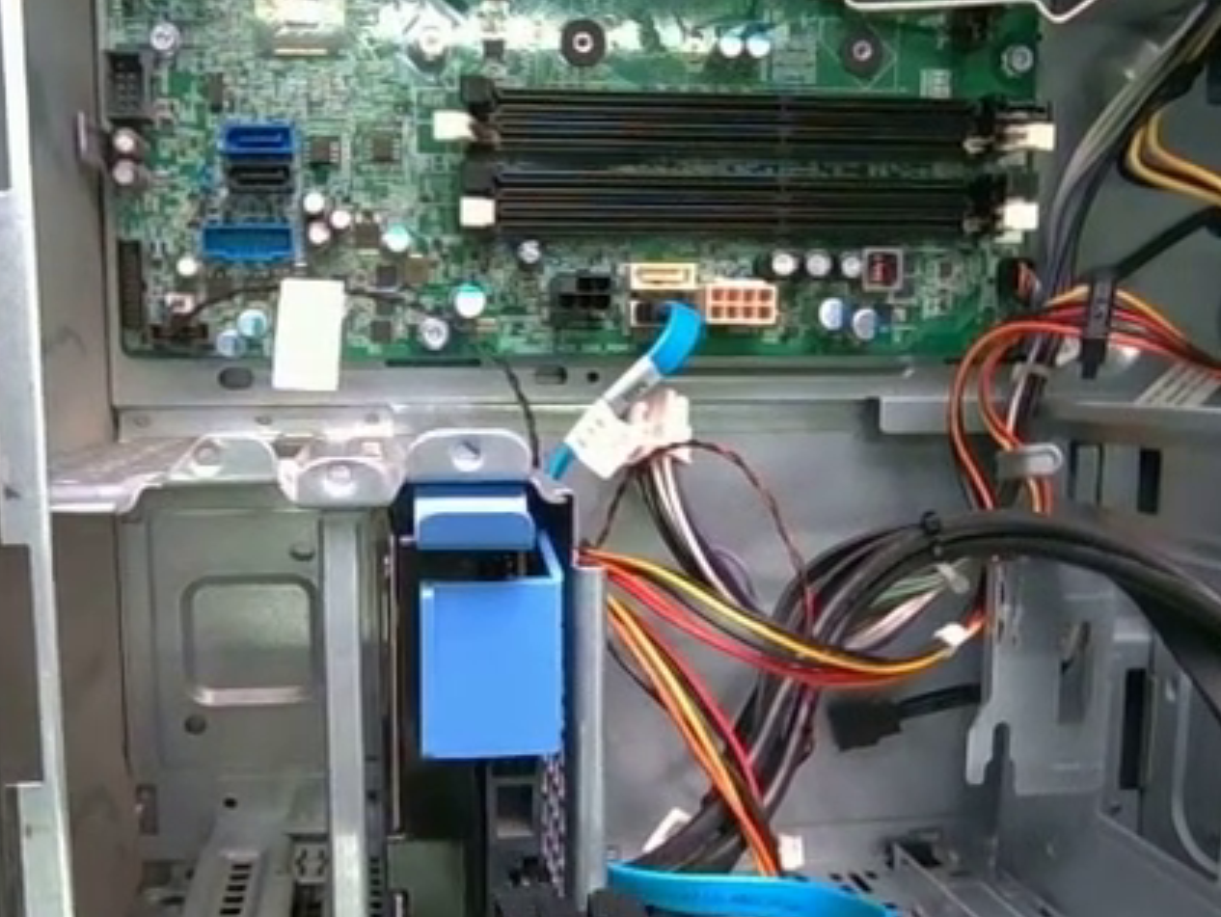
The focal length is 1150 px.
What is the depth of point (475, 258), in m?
0.297
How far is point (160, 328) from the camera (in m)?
0.279
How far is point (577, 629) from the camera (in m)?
0.177
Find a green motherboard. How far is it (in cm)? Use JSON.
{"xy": [501, 62], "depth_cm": 29.3}
